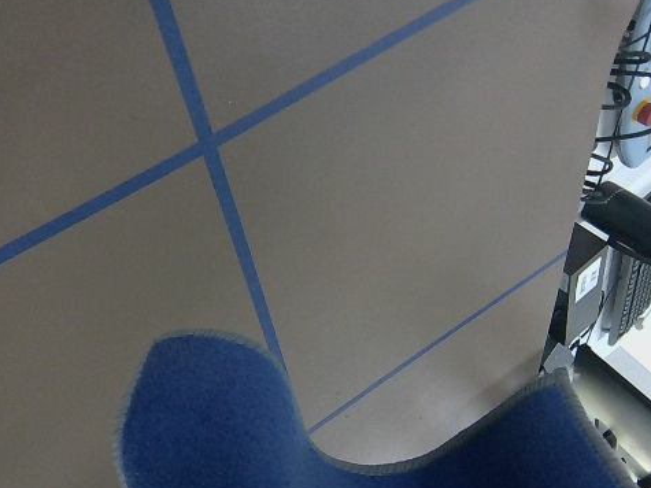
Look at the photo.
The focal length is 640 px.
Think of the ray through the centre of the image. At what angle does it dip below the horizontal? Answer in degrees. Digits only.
37

